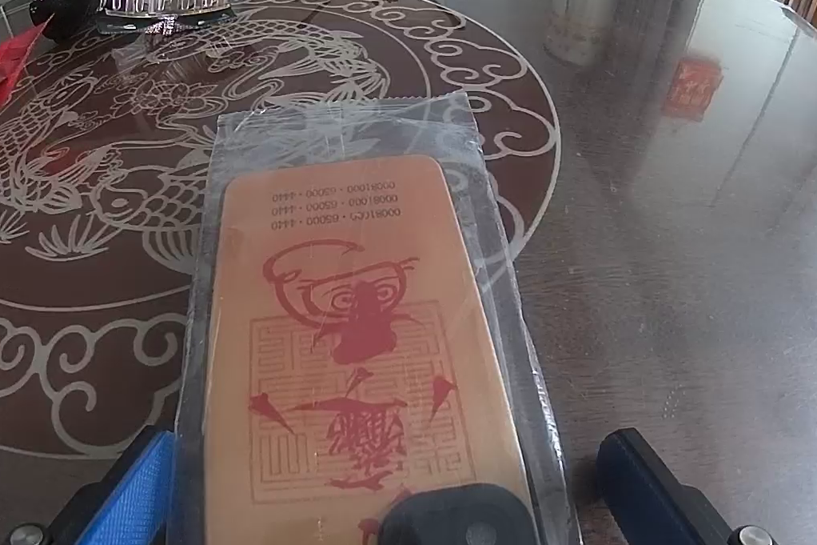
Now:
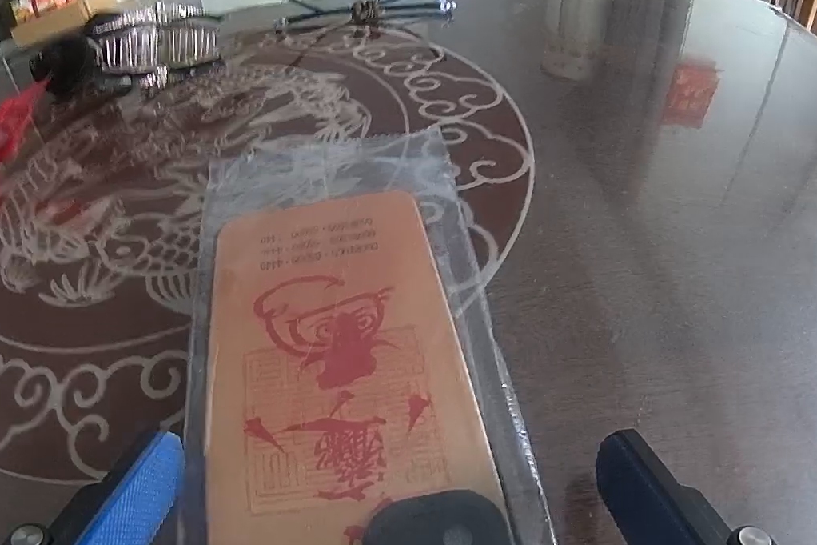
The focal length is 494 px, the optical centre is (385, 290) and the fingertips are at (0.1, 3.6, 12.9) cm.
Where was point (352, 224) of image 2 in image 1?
[373, 187]
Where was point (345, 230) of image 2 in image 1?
[365, 192]
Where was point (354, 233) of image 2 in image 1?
[375, 196]
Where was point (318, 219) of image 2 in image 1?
[335, 179]
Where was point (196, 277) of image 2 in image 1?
[199, 235]
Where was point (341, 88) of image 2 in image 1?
[358, 47]
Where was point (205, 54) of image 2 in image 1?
[215, 4]
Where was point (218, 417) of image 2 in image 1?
[219, 391]
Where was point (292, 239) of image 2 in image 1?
[307, 199]
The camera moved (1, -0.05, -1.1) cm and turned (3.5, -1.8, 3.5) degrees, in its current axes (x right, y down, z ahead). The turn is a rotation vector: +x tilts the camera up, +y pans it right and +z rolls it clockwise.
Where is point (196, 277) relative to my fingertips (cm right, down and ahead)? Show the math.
In image 1: (199, 235)
Lens distortion: small
With the camera's turn undone = (199, 235) rotated by (-3.5, 1.8, -3.5) degrees = (215, 277)
Disparity in x = 215 - 196 = 19 px
Pixels from centre = 215 - 385 = -170 px
Depth = (focal length * move right - pixels from centre * move ahead) / disparity = (494 * 1 - (-170) * (-1.1)) / 19 = (494 - 187) / 19 = 307 / 19 = 16.2 cm
Right of the camera: about -6.5 cm
Down from the camera: about -0.4 cm
Offset = (right, down, depth) - fingertips = (-6.5, -0.4, 16.2) - (0.1, 3.6, 12.9) = (-6.6, -4.0, 3.3) cm
Between the fingers? no
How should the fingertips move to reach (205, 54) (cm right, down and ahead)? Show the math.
In image 1: (215, 4)
Lens distortion: too large to triangulate
Depth by eye: about 27.2 cm
Right of the camera: about -11.4 cm
Down from the camera: about -14.9 cm
Offset = (right, down, depth) - fingertips = (-11.4, -14.9, 27.2) - (0.1, 3.6, 12.9) = (-11.5, -18.5, 14.3) cm
Between the fingers? no
